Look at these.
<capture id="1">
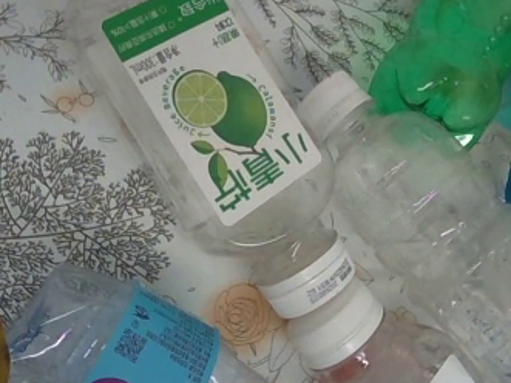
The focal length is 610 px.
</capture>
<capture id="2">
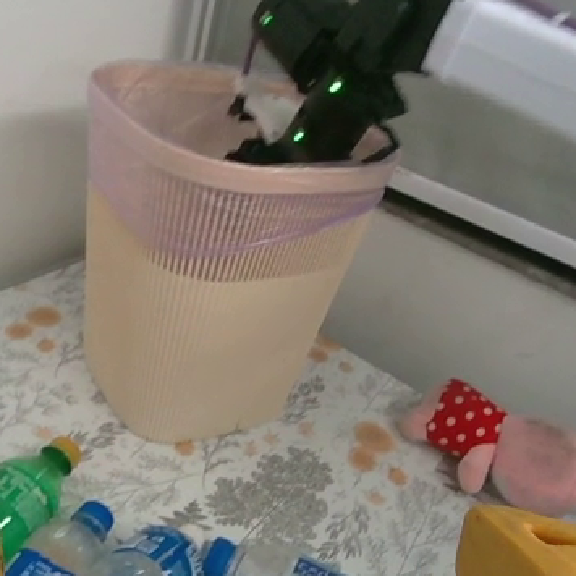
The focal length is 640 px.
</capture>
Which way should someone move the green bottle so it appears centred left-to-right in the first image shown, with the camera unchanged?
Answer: left
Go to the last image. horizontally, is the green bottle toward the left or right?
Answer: left
